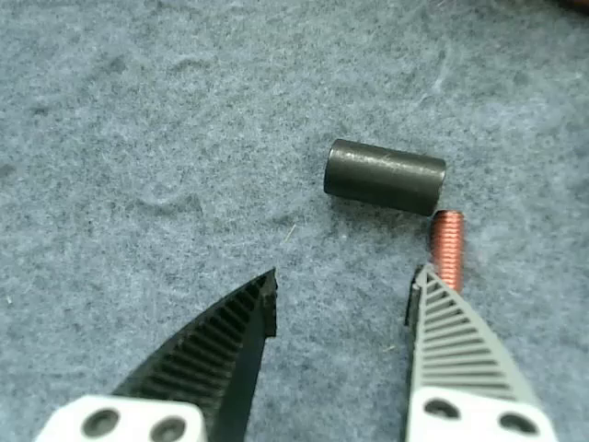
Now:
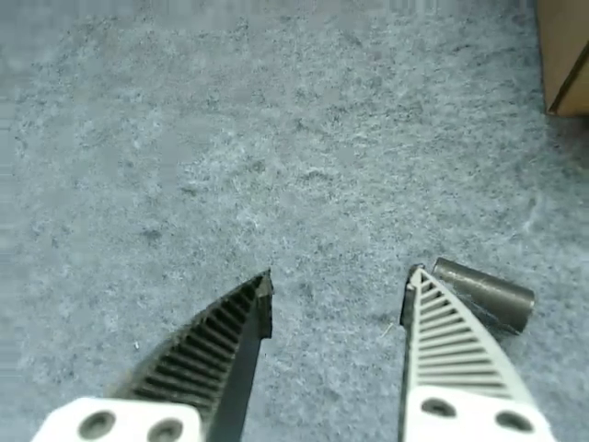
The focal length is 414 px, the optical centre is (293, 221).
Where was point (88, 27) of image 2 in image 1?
out of view
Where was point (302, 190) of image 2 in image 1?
[174, 85]
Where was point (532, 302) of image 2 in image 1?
[443, 173]
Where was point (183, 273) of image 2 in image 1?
[49, 208]
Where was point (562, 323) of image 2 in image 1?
[482, 192]
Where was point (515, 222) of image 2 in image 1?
[425, 82]
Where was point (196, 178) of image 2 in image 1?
[45, 92]
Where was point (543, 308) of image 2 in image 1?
[460, 179]
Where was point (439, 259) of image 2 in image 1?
[338, 140]
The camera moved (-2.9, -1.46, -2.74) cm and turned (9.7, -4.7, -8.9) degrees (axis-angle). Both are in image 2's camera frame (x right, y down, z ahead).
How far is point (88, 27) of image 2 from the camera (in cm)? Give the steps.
Match in image 1: out of view, so can't triangulate
Depth by eye ≈ 26.4 cm
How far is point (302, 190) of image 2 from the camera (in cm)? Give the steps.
Match in image 1: (174, 85)
Lens distortion: small
Without the rotation = (174, 85) rotated by (-9.7, 4.7, 8.9) degrees = (230, 148)
Shift in x = 230 - 302 = -72 px
Pixels from centre = 230 - 293 = -63 px
Depth = (focal length × move right - pixels from centre × move ahead) / shift = (414 × (-2.9) - (-63) × (-2.74)) / (-72) = (-1200.6 - 172.62) / (-72) = -1373.22 / (-72) = 19.1 cm
